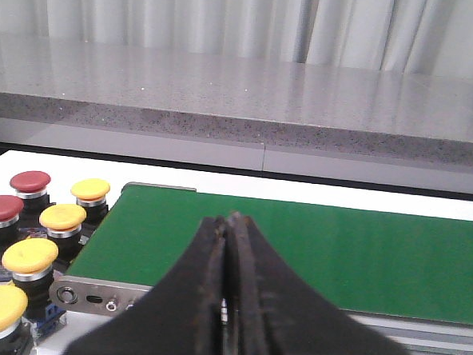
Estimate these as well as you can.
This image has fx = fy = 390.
The green belt at (305,251) sideways from the fingers: how far?
0.072 metres to the right, more or less.
The red button at (29,182) sideways from the fingers: how far?
0.193 metres to the left, more or less.
how far in front of the tool tip is the green belt at (305,251), along the approach
Approximately 0.191 metres.
What forward advance puts the fingertips level with the red button at (29,182)?
Around 0.270 metres to go.
